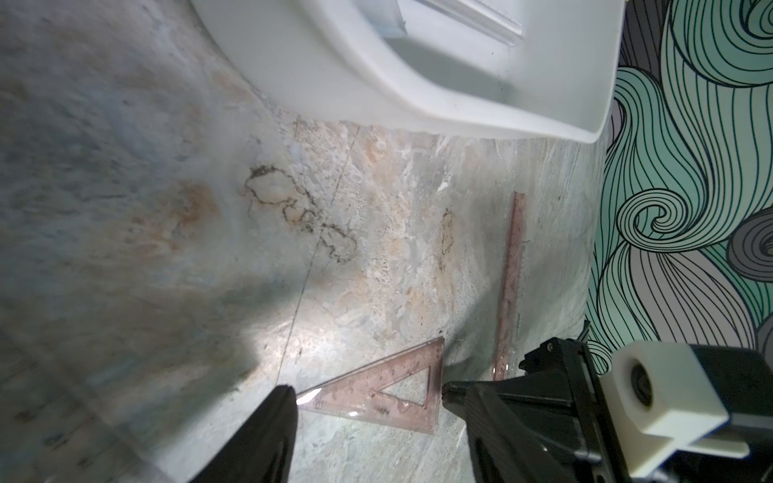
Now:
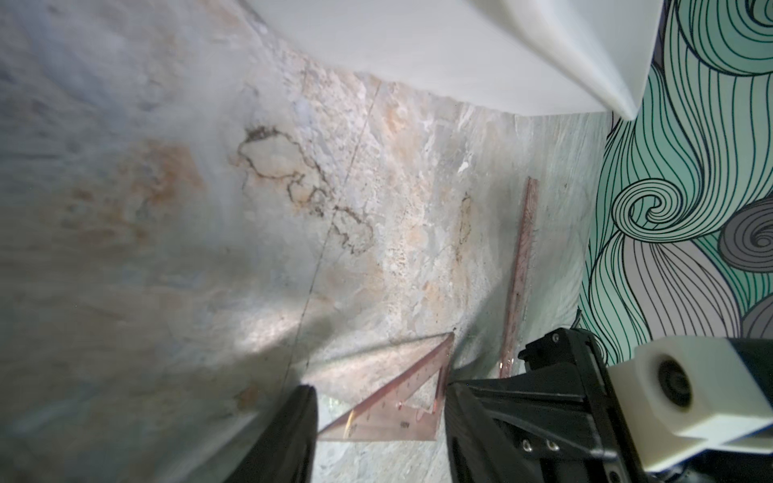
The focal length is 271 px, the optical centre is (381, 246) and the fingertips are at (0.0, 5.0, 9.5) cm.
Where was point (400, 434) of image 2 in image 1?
[387, 423]
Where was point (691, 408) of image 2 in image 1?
[652, 406]
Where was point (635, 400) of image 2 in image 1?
[615, 404]
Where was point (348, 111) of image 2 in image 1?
[332, 148]
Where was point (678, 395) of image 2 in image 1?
[645, 396]
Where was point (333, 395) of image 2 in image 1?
[322, 381]
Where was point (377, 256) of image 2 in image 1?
[361, 265]
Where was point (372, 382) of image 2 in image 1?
[358, 373]
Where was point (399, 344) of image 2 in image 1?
[385, 342]
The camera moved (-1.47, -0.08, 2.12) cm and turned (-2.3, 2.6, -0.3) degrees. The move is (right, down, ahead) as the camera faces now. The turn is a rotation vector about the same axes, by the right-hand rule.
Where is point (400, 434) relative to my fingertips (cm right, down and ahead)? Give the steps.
In image 1: (387, 423)
Lens distortion: small
Corrected for the turn = (387, 423) rotated by (2.3, -2.6, 0.3) degrees = (374, 408)
Shift in x = 374 - 400 = -26 px
Pixels from centre = 374 - 381 = -7 px
Depth = (focal length * move right - pixels from centre * move ahead) / shift = (271 * (-1.47) - (-7) * 2.12) / (-26) = (-398.37 - (-14.84)) / (-26) = -383.53 / (-26) = 14.8 cm
Right of the camera: about 1.1 cm
Down from the camera: about 9.7 cm
From the fingertips = (right, down, depth) - fingertips = (1.1, 9.7, 14.8) - (0.0, 5.0, 9.5) = (1.1, 4.7, 5.3) cm
Between the fingers? no
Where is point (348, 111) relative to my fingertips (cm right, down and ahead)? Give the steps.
In image 1: (332, 148)
Lens distortion: small
Corrected for the turn = (332, 148) rotated by (2.3, -2.6, 0.3) degrees = (319, 134)
Shift in x = 319 - 348 = -29 px
Pixels from centre = 319 - 381 = -62 px
Depth = (focal length * move right - pixels from centre * move ahead) / shift = (271 * (-1.47) - (-62) * 2.12) / (-29) = (-398.37 - (-131.44)) / (-29) = -266.93 / (-29) = 9.2 cm
Right of the camera: about -1.1 cm
Down from the camera: about -4.3 cm
From the fingertips = (right, down, depth) - fingertips = (-1.1, -4.3, 9.2) - (0.0, 5.0, 9.5) = (-1.1, -9.3, -0.3) cm
Between the fingers? no
